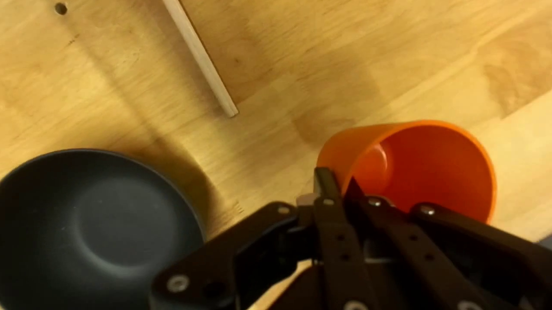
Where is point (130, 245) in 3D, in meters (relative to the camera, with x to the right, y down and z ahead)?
(-0.141, 0.088, 0.308)

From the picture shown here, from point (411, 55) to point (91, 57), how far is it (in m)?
0.285

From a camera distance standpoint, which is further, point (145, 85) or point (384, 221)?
point (145, 85)

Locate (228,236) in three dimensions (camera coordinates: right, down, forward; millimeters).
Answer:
(-16, 27, 105)

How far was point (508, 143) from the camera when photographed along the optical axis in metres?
0.320

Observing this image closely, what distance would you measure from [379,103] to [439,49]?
2.90 inches

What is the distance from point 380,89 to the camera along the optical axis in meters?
0.300

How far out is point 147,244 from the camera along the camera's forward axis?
1.016 feet

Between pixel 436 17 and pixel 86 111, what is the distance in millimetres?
327

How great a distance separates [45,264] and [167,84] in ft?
0.635

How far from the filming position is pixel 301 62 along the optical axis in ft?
0.948

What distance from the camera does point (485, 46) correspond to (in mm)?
299

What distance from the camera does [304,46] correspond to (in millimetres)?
286

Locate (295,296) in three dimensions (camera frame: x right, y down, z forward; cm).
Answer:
(0.5, 3.7, 8.3)

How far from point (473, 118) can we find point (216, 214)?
0.270 m

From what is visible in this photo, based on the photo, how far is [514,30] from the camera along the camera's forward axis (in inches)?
11.72

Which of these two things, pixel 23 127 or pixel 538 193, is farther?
pixel 538 193

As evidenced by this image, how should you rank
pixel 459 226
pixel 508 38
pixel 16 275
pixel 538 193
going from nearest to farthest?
1. pixel 459 226
2. pixel 16 275
3. pixel 508 38
4. pixel 538 193

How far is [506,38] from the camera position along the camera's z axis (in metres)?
0.299

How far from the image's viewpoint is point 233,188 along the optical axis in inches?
12.12

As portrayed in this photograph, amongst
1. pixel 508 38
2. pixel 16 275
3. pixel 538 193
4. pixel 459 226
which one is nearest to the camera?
pixel 459 226

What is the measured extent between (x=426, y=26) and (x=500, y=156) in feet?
0.499
